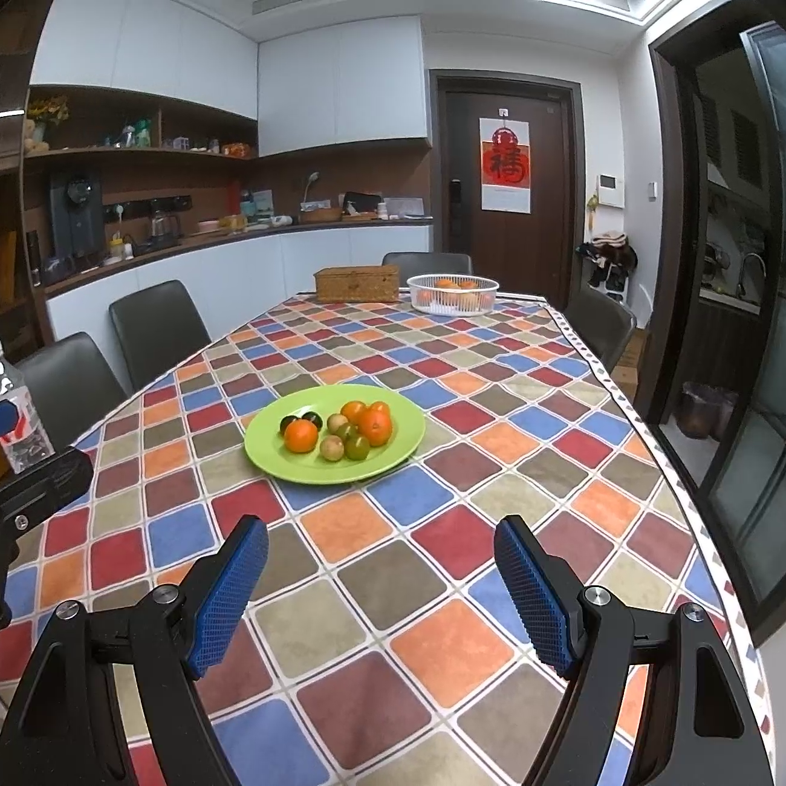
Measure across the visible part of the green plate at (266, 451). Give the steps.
Physical size ~ 21.6 cm
Opposite edges: (244, 441), (425, 427)
Size in pixels = sqrt((425 - 244)**2 + (441 - 427)**2) = 182 px
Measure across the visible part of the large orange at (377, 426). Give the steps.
Physical size ~ 4.1 cm
Opposite edges: (363, 413), (389, 438)
Size in pixels = sqrt((389 - 363)**2 + (438 - 413)**2) = 36 px
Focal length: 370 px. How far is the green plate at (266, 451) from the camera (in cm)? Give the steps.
Depth = focal length * physical size / size in pixels = 370 * 21.6 / 182 = 43.9 cm
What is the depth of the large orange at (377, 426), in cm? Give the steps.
Depth = focal length * physical size / size in pixels = 370 * 4.1 / 36 = 42.1 cm
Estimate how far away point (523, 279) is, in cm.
228.9
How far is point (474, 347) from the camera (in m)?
0.72
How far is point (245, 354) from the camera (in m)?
0.75
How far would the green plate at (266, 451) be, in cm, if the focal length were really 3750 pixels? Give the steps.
Depth = focal length * physical size / size in pixels = 3750 * 21.6 / 182 = 445.1 cm
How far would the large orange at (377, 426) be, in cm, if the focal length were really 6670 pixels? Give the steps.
Depth = focal length * physical size / size in pixels = 6670 * 4.1 / 36 = 759.6 cm
